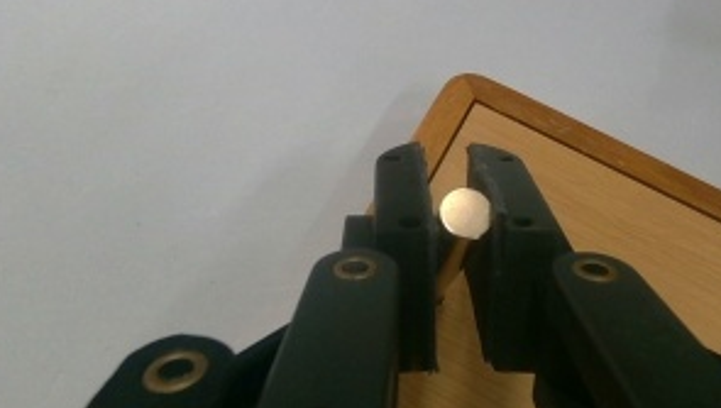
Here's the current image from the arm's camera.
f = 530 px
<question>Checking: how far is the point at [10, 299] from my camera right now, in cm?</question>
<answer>around 12.1 centimetres</answer>
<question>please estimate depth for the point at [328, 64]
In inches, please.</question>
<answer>around 6.4 inches</answer>
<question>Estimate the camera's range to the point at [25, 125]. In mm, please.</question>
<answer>around 141 millimetres</answer>
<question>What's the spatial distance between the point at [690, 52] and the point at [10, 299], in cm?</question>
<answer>around 22.1 centimetres</answer>
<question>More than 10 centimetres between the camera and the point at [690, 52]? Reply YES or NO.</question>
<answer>YES</answer>
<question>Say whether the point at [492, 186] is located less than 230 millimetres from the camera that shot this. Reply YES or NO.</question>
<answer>YES</answer>
